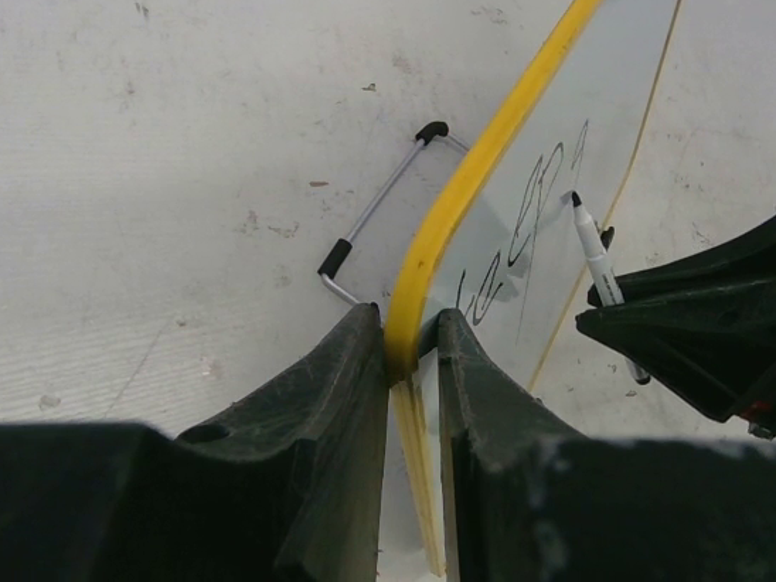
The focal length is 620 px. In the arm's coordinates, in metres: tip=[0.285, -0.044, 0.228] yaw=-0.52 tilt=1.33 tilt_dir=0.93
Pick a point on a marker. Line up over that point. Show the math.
Marker: at (639, 373)
Spot straight below the gripper: (408, 319)
Gap right in the image ≈ 0.177 m
Gap up in the image ≈ 0.024 m, after correcting for the viewing angle (in raw pixels, the point is below the landing spot)
Image right, in the arm's axes = (cos(yaw), sin(yaw)) = (cos(-0.52), sin(-0.52)) = (0.868, -0.497)
Image up, in the arm's axes = (-sin(yaw), cos(yaw)) = (0.497, 0.868)
Move = gap right · image right + gap up · image up = 0.177 · (0.868, -0.497) + 0.024 · (0.497, 0.868) = (0.166, -0.067) m
Target = tip + move = (0.285, -0.044) + (0.166, -0.067) = (0.451, -0.111) m
Length of the move = √(0.166² + (-0.067)²) = 0.179 m
Lined up already (within 0.02 m)? 0.179 ≥ 0.02, so no
